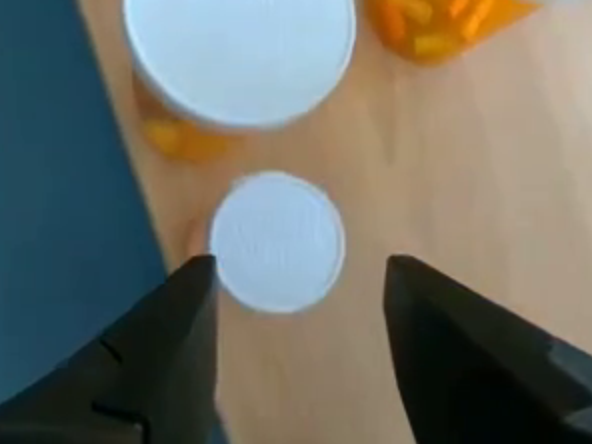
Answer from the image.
Give me the range from the camera to the larger cap at (x=239, y=13). A rough figure will do.
Answer:
0.12 m
Depth estimate for point (x=119, y=87), please. A rough figure will do.
Answer:
0.18 m
What is the distance between the camera and point (x=39, y=231)? A rough figure will do.
Answer:
0.21 m
What's the depth to point (x=103, y=133)? A rough figure will do.
Answer:
0.22 m
distance from camera to point (x=493, y=111)? A rough figure will do.
Answer:
0.21 m
Point (x=461, y=405) closer than point (x=425, y=213)?
Answer:
yep
What is the true 3D distance from point (x=493, y=111) to the larger cap at (x=239, y=13)? A rough figure will do.
Answer:
0.12 m
